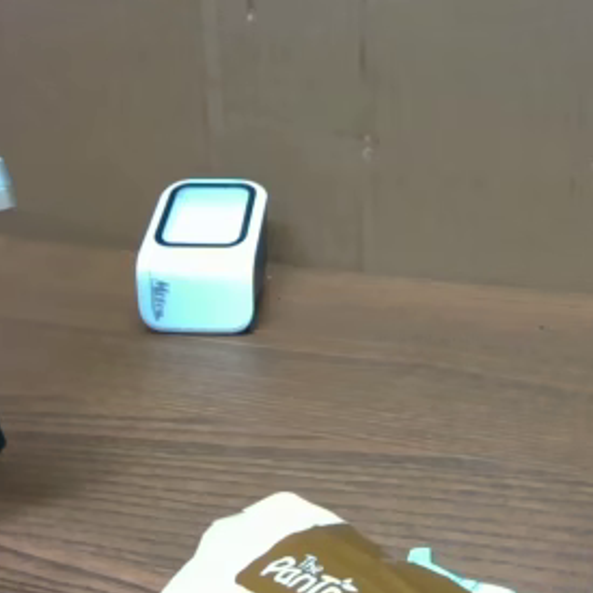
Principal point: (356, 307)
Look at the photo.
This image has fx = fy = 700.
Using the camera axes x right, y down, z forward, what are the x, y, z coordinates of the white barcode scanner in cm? (-11.5, -3.7, 52.3)
